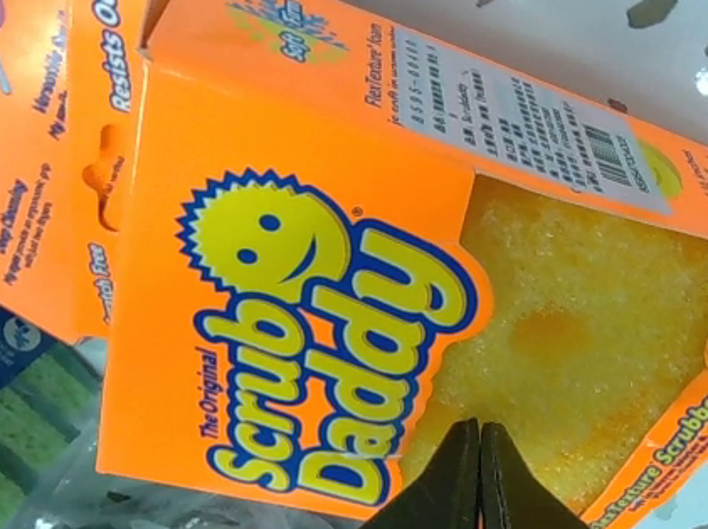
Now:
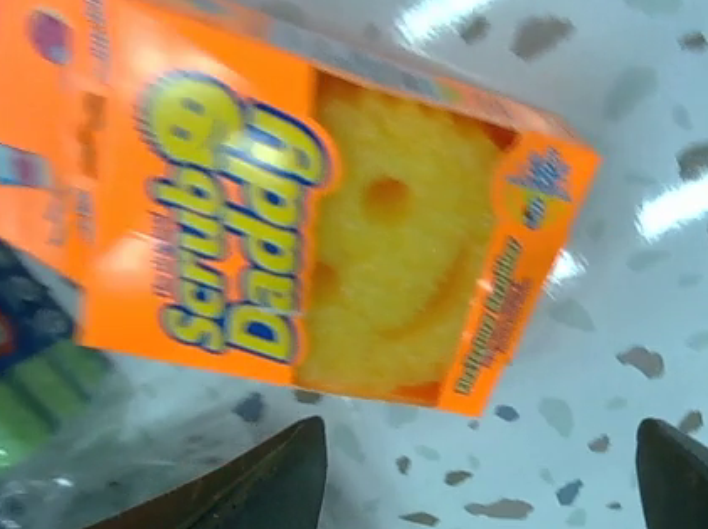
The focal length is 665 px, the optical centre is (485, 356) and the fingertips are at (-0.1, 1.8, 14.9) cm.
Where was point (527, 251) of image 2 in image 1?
out of view
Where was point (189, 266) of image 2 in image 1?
[249, 408]
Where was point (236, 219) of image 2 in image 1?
[323, 362]
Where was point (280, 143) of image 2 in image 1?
[401, 276]
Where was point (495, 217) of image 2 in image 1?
[702, 363]
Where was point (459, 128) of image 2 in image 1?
[684, 251]
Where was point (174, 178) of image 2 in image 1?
[236, 312]
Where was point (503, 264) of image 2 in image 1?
[694, 415]
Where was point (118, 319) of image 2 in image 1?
[140, 455]
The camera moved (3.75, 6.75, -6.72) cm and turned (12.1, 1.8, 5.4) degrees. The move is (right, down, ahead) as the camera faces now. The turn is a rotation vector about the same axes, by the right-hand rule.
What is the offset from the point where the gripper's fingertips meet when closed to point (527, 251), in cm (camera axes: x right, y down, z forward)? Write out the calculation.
Match in image 1: out of view, so can't triangulate
Estimated depth ≈ 20.7 cm
Right of the camera = (x - centre x) * depth / focal length = (527 - 485) * 20.7 / 665 = 1.3 cm
Down from the camera = (y - centre y) * depth / focal length = (251 - 356) * 20.7 / 665 = -3.3 cm
From the fingertips = (right, down, depth) - fingertips = (1.3, -3.3, 20.7) - (-0.1, 1.8, 14.9) = (1.4, -5.1, 5.8) cm
Between the fingers? no
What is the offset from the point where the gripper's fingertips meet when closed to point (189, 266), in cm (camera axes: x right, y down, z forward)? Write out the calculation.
Match in image 1: (249, 408)
Lens distortion: small
With the camera's turn undone = (249, 408) rotated by (-12.1, -1.8, -5.4) degrees = (227, 580)
Disparity in y = 580 - 266 = 314 px
Pixels from centre = 580 - 356 = 224 px
Depth = (focal length * move down - pixels from centre * move ahead) / disparity = (665 * 6.75 - 224 * (-6.72)) / 314 = (4488.75 - (-1505.28)) / 314 = 5994.03 / 314 = 19.1 cm
Right of the camera = (x - centre x) * depth / focal length = (189 - 485) * 19.1 / 665 = -8.5 cm
Down from the camera = (y - centre y) * depth / focal length = (266 - 356) * 19.1 / 665 = -2.6 cm
From the fingertips = (right, down, depth) - fingertips = (-8.5, -2.6, 19.1) - (-0.1, 1.8, 14.9) = (-8.4, -4.4, 4.2) cm
Between the fingers? no
